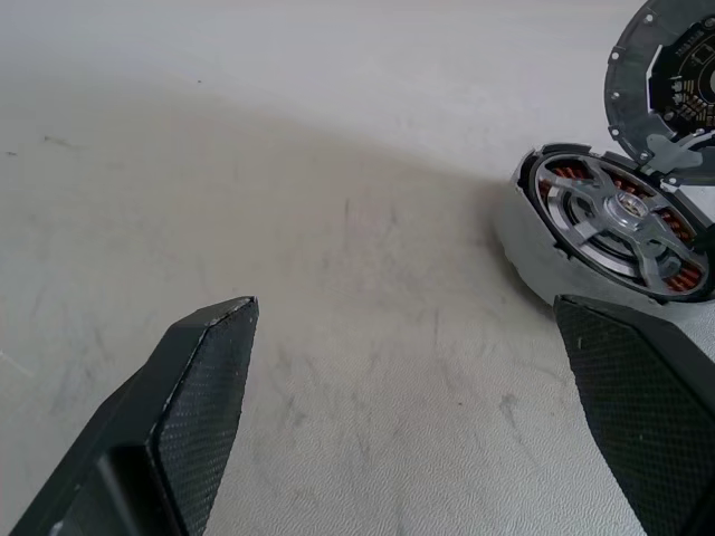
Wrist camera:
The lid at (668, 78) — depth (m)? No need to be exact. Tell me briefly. Somewhere near 0.18 metres.
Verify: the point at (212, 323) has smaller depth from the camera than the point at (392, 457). yes
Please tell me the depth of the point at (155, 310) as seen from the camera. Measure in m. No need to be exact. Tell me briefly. Roughly 0.15 metres from the viewpoint.
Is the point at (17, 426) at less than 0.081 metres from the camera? no
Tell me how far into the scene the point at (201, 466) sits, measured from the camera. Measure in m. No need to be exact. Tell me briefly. Around 0.07 metres.
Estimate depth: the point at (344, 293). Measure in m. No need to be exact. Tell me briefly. Roughly 0.17 metres from the viewpoint.
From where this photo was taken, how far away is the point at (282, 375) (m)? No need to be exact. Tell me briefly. The point at (282, 375) sits about 0.14 metres away.
